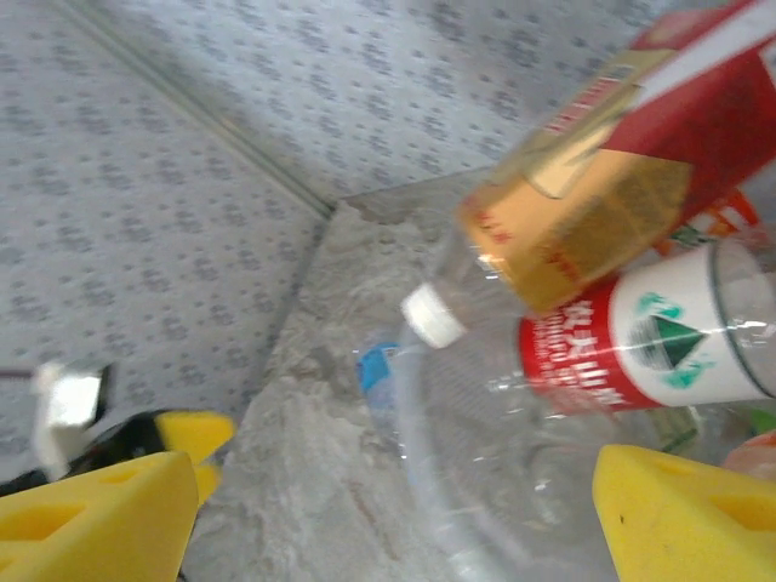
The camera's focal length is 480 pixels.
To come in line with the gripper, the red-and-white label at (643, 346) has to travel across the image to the left.
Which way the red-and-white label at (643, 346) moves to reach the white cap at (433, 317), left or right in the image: left.
